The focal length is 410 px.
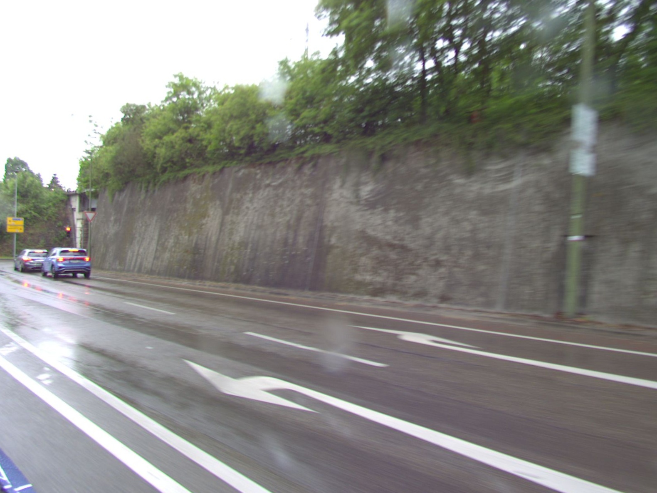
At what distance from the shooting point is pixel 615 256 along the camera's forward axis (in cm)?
759

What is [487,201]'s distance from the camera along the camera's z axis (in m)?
9.52

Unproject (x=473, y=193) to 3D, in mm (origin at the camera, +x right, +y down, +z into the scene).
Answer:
(3390, -1214, 9778)

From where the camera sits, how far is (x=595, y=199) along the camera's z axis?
8048mm

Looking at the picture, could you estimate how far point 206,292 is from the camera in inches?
565

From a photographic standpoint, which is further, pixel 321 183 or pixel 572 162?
pixel 321 183

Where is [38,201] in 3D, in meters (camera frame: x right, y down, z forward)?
(-38.53, -5.88, 54.18)

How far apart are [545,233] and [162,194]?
1938cm

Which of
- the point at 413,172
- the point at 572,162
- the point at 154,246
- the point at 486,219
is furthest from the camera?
the point at 154,246

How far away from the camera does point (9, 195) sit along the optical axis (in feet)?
170

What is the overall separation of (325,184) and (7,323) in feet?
29.3

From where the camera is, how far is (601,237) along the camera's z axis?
25.6ft

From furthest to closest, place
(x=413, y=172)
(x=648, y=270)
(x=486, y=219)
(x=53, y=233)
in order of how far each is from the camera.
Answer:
1. (x=53, y=233)
2. (x=413, y=172)
3. (x=486, y=219)
4. (x=648, y=270)

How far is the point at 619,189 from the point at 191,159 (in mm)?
17490

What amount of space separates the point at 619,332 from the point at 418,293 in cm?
409

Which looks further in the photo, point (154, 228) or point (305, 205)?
point (154, 228)

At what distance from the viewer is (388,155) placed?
39.0 ft

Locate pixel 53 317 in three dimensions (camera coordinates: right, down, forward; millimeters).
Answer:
(-6012, 1497, 8909)

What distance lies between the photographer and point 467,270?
9.46m

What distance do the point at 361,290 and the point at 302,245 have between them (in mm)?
3004

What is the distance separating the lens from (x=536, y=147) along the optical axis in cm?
898

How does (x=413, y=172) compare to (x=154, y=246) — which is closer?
(x=413, y=172)

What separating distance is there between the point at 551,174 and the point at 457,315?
3.44 meters
